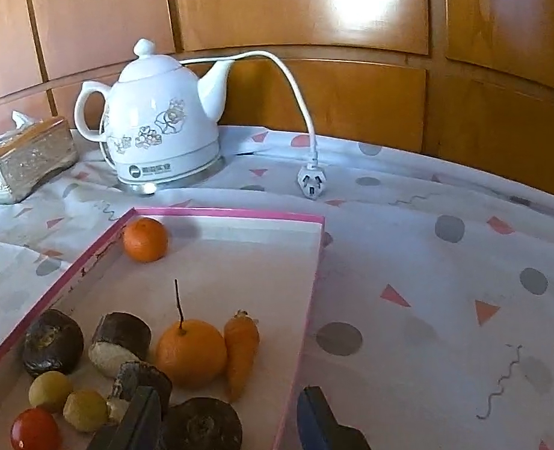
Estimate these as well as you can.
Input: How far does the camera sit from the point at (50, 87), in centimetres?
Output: About 67.8 cm.
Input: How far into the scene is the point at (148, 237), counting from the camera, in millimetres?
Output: Around 295 mm.
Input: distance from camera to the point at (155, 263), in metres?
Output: Maybe 0.303 m.
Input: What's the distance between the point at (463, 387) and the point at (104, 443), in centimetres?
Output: 20.8 cm or so.
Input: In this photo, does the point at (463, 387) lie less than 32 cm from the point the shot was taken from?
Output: yes
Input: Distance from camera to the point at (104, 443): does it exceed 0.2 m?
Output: no
